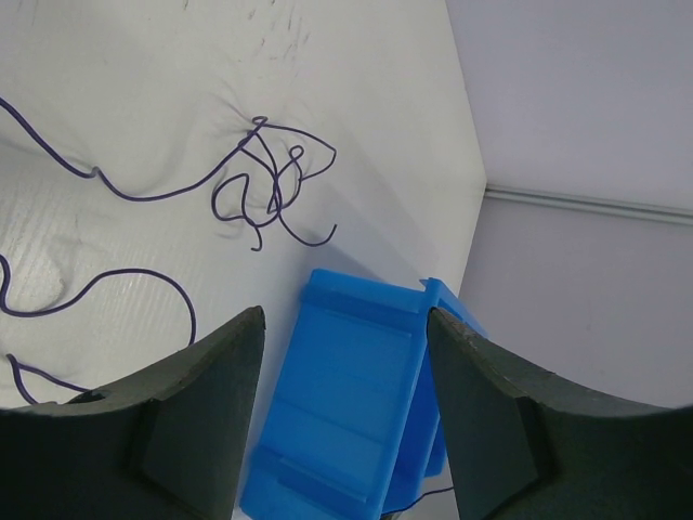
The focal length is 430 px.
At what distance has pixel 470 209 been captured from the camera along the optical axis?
3.051 ft

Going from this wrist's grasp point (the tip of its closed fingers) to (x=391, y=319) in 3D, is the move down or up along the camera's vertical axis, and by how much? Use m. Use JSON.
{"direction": "down", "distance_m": 0.022}

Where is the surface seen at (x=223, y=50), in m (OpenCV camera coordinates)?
(-0.068, -0.118, 0.230)

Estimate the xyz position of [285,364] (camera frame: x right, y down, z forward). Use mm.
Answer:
(-53, 81, 354)

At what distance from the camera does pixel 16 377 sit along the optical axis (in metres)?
0.17

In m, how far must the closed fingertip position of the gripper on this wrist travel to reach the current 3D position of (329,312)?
0.20

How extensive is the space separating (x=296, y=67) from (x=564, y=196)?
90.7cm

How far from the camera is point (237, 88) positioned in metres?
0.24

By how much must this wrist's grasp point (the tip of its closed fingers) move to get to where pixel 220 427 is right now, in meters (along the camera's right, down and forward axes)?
(-0.028, 0.020, -0.051)

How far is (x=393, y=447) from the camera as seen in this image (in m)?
0.30

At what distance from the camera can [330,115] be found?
34.0 centimetres

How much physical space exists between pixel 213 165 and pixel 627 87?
61.3 cm

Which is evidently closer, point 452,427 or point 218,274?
point 452,427

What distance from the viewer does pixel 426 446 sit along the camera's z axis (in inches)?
16.53

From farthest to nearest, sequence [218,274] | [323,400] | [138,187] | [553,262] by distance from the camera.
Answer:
[553,262], [323,400], [218,274], [138,187]

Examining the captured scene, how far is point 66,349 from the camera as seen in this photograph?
187 millimetres

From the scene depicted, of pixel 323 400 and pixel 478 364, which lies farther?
pixel 323 400

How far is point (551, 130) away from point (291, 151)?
0.62 metres

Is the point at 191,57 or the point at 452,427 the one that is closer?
the point at 452,427

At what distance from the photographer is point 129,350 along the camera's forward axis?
0.711 feet

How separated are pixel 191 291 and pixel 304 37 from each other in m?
0.19

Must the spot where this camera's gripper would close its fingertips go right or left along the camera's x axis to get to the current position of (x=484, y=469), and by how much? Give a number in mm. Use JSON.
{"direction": "right", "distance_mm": 29}

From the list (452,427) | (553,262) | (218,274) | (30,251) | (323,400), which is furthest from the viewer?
(553,262)

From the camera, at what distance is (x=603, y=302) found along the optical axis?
953 mm

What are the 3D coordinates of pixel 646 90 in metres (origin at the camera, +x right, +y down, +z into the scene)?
(0.413, -0.244, 0.583)

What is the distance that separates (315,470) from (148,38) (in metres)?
0.29

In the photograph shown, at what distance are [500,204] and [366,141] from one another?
77.1 centimetres
